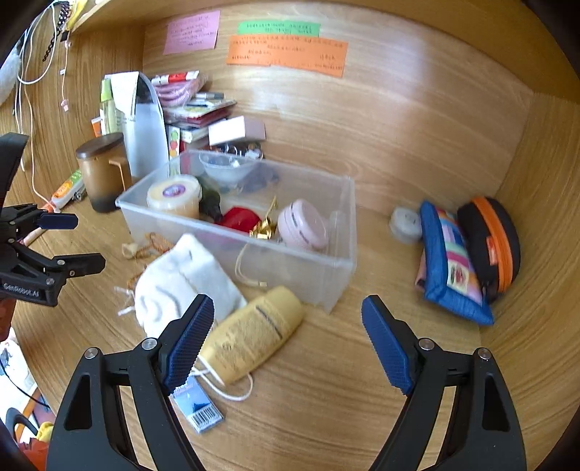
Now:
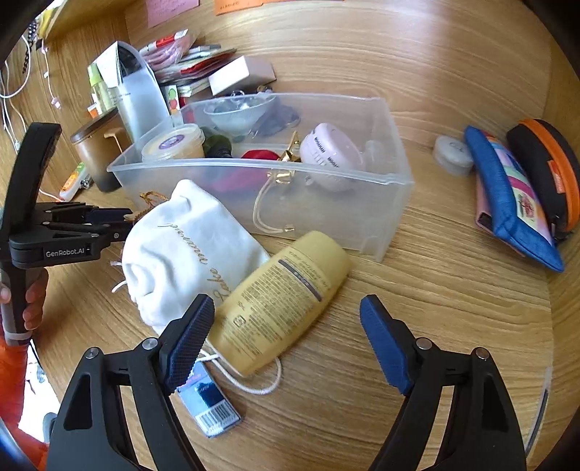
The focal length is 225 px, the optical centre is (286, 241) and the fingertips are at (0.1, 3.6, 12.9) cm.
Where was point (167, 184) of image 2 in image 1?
[169, 229]
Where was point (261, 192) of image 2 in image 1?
[243, 250]
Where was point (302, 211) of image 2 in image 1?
[273, 268]
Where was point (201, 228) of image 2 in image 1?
[201, 277]
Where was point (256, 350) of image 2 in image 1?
[236, 368]
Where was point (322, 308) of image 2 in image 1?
[282, 344]
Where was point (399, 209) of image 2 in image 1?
[346, 279]
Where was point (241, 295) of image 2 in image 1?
[228, 328]
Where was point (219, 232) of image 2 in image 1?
[213, 282]
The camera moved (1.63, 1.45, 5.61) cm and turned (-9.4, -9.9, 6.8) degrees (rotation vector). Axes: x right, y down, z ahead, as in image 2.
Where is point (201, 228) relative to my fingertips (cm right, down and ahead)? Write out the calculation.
In image 1: (201, 277)
Lens distortion: small
Corrected for the turn = (201, 277) rotated by (9.4, 9.9, -6.8) degrees = (246, 246)
Shift in x = 246 − 201 = 45 px
Pixels from centre = 246 − 286 = -40 px
Depth = (focal length × move right − pixels from centre × move ahead) / shift = (225 × 1.63 − (-40) × 5.61) / 45 = (366.75 − (-224.4)) / 45 = 591.15 / 45 = 13.1 cm
Right of the camera ≈ -5.2 cm
Down from the camera ≈ -0.8 cm
From the fingertips = (right, down, depth) − fingertips = (-5.2, -0.8, 13.1) − (0.1, 3.6, 12.9) = (-5.3, -4.4, 0.2) cm
Would closing now pinch that exact spot? no
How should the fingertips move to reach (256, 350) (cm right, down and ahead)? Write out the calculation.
In image 1: (236, 368)
Lens distortion: too large to triangulate
Depth by eye ≈ 11.0 cm
Right of the camera ≈ -1.6 cm
Down from the camera ≈ 5.9 cm
From the fingertips = (right, down, depth) − fingertips = (-1.6, 5.9, 11.0) − (0.1, 3.6, 12.9) = (-1.7, 2.3, -1.9) cm
Would closing now pinch that exact spot? maybe
